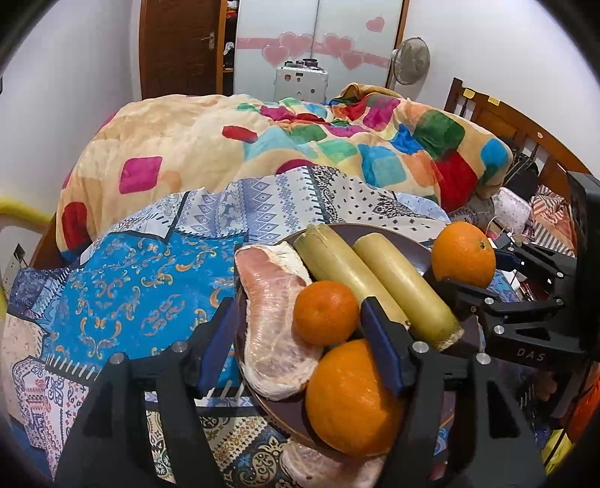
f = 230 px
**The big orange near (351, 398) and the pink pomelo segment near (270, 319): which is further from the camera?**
The pink pomelo segment

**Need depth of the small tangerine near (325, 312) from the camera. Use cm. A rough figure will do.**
12 cm

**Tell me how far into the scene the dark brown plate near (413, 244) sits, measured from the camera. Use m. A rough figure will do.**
0.21 m

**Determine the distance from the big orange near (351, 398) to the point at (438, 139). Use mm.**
684 mm

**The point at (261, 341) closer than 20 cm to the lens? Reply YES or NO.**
YES

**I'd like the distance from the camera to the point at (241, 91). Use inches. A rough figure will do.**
60 in

